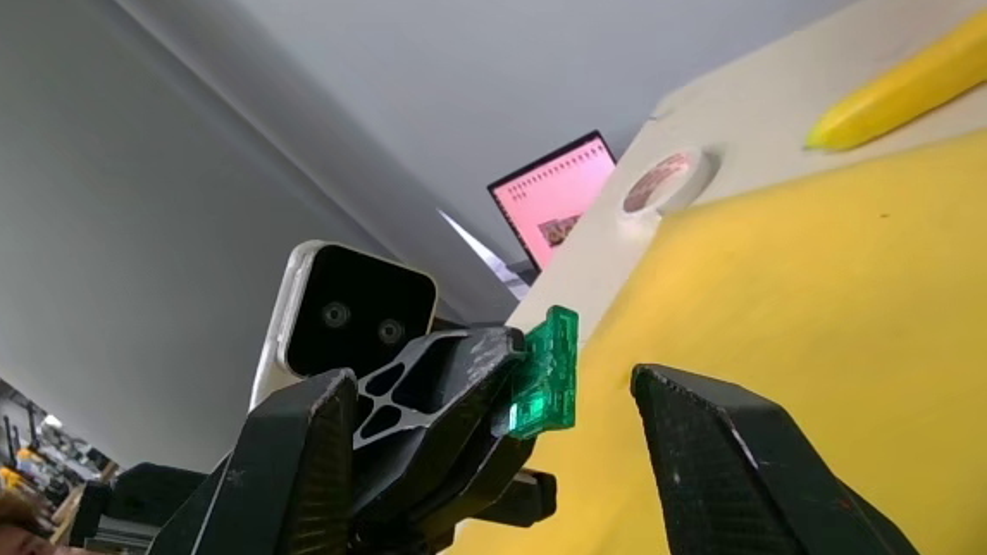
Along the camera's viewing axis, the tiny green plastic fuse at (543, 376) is 98 millimetres out.
